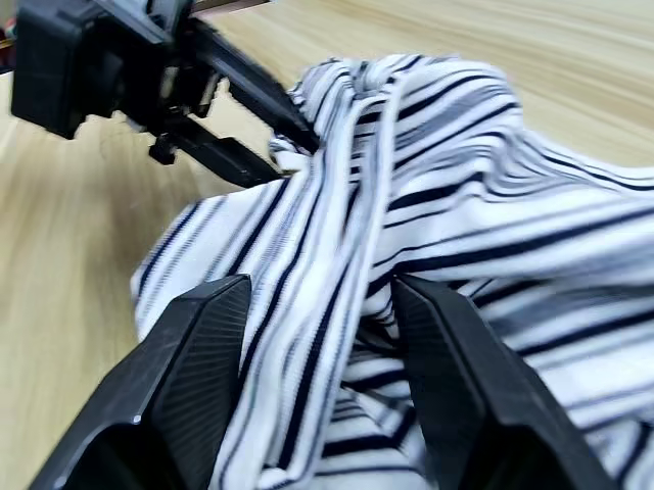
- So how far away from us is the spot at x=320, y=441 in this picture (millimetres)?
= 77
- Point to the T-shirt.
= x=460, y=184
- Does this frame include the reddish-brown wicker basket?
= no
